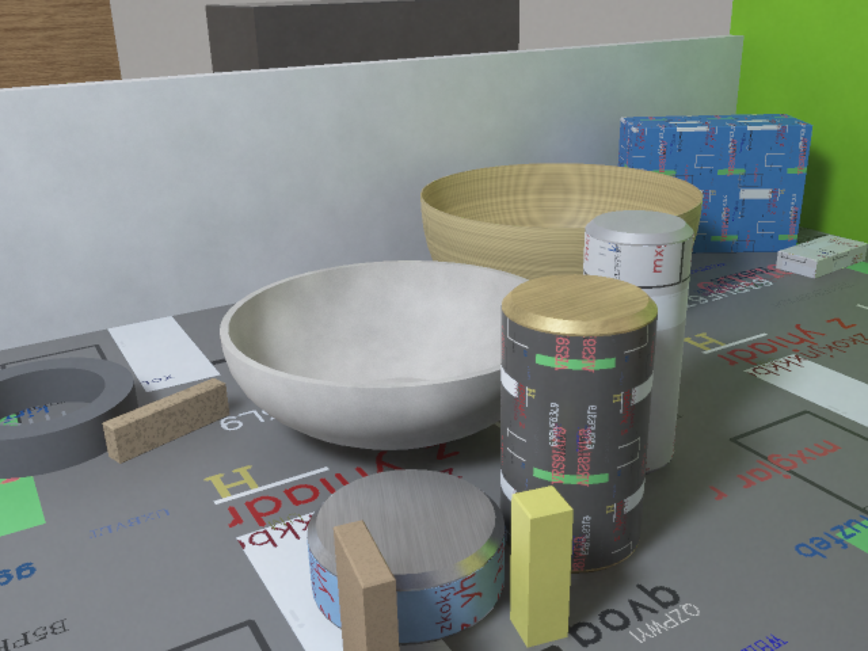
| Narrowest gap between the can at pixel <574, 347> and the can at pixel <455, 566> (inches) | 0.3 |
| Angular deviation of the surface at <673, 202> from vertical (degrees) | 6 |
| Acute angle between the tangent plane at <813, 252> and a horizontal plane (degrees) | 1 |
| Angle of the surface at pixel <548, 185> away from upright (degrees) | 6 |
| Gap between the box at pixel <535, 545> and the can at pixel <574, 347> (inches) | 0.9 |
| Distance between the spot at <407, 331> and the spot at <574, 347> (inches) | 10.1 |
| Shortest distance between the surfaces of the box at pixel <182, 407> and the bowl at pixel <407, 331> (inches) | 0.8 |
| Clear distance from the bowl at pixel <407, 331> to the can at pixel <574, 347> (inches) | 0.7 |
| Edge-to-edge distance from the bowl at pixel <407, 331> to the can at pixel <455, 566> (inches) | 0.9 |
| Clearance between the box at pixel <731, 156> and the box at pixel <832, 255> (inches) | 0.7 |
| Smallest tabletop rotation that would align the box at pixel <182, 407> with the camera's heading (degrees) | 42 |
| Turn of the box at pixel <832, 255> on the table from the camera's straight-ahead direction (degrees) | 55 |
